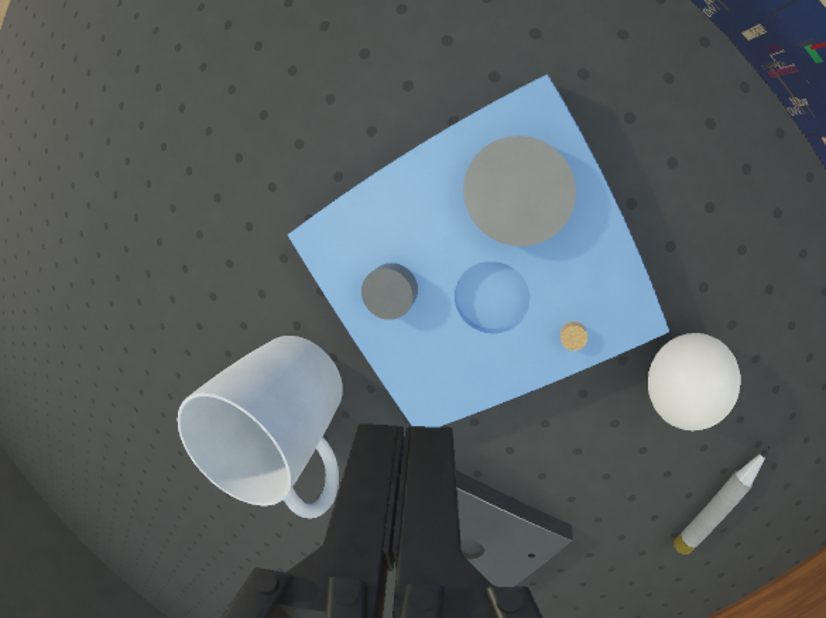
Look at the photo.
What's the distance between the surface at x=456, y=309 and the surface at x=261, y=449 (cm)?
17 cm
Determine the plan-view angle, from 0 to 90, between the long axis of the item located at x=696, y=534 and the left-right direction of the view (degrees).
73°
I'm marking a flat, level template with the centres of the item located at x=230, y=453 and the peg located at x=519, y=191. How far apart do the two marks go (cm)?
21 cm
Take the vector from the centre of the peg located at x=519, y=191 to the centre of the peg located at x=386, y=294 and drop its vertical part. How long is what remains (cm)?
9 cm
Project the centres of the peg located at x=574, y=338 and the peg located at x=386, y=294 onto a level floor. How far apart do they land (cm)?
10 cm
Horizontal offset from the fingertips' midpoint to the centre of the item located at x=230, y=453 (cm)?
16 cm
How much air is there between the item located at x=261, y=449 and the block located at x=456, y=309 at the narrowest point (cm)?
4 cm
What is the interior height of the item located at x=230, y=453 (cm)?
9 cm
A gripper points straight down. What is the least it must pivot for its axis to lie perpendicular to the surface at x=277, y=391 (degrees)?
87°
